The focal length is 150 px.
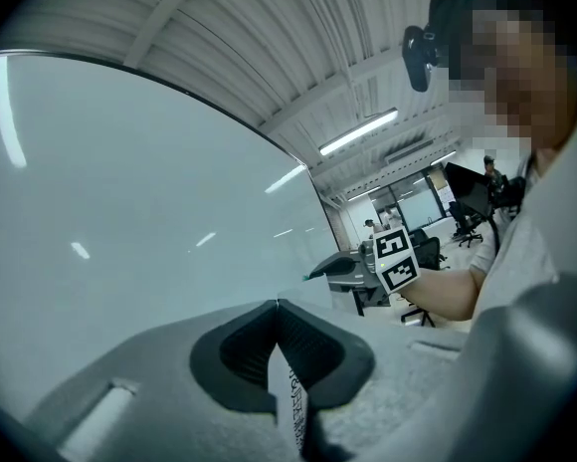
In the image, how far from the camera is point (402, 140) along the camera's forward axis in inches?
113.33

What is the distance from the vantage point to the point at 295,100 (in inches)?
52.84

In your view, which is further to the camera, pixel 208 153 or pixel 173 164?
pixel 208 153

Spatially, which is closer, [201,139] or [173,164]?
[173,164]

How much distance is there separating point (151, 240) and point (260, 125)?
1.977m

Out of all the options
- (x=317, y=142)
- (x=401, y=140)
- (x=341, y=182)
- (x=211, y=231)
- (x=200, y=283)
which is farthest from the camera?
(x=341, y=182)

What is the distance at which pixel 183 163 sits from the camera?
0.158 meters

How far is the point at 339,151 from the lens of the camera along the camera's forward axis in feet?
9.028

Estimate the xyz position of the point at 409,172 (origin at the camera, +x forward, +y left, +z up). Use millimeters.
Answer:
(4626, -4542, 2158)

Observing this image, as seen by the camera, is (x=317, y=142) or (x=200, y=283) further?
(x=317, y=142)

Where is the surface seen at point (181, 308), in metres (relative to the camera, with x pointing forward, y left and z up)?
(0.107, 0.095, -0.070)

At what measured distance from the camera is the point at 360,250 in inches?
10.93

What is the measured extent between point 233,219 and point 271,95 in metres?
1.739

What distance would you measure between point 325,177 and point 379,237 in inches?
150.90

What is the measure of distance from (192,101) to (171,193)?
0.223m

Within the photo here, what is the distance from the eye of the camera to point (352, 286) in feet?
0.819

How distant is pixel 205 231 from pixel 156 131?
152 mm

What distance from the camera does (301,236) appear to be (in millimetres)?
358

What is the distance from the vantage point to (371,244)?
258 mm

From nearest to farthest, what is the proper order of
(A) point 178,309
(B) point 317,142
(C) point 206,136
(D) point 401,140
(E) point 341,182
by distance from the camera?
(A) point 178,309
(C) point 206,136
(B) point 317,142
(D) point 401,140
(E) point 341,182

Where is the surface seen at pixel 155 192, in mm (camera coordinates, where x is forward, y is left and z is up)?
(120, 136, 40)

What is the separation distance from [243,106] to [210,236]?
1.767m

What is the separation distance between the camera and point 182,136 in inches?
6.51
